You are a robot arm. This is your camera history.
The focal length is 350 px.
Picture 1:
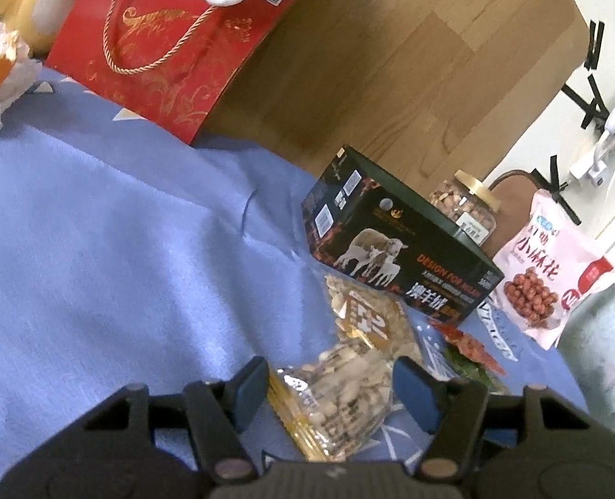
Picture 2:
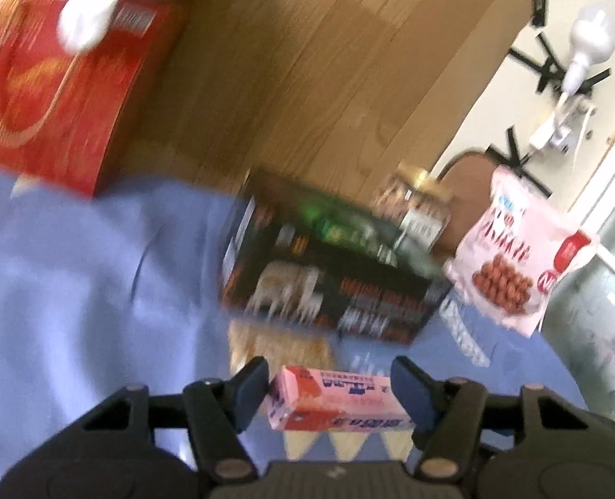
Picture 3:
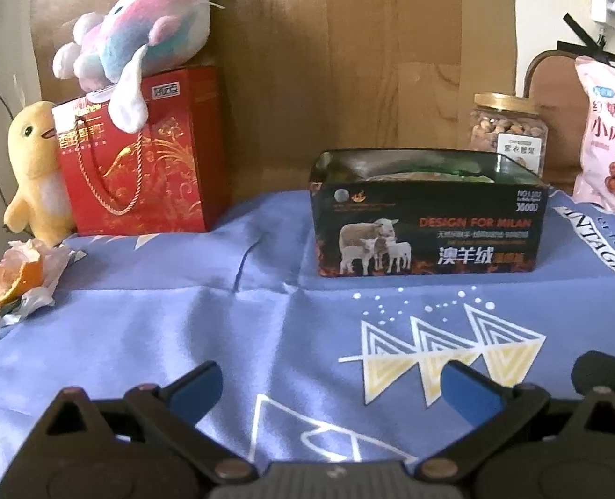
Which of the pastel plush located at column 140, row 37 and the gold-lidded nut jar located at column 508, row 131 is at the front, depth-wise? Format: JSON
{"value": "pastel plush"}
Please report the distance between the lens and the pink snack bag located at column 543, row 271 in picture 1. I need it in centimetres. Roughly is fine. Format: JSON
{"value_cm": 51}
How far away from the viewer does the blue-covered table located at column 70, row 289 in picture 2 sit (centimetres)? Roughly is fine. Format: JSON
{"value_cm": 19}
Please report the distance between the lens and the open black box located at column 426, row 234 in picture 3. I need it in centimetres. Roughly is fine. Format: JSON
{"value_cm": 26}
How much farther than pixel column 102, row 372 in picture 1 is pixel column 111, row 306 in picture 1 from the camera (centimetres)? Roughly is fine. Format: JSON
{"value_cm": 3}
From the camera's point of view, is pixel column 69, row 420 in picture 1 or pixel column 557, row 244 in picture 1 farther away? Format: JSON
{"value": "pixel column 557, row 244 in picture 1"}
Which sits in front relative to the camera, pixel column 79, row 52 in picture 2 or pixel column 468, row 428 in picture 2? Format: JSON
{"value": "pixel column 468, row 428 in picture 2"}
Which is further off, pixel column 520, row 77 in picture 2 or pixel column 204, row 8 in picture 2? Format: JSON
{"value": "pixel column 520, row 77 in picture 2"}
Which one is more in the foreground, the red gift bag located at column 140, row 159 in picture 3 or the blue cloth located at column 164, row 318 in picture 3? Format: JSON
{"value": "blue cloth"}
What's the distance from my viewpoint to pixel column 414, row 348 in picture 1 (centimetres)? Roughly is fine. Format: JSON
{"value_cm": 26}
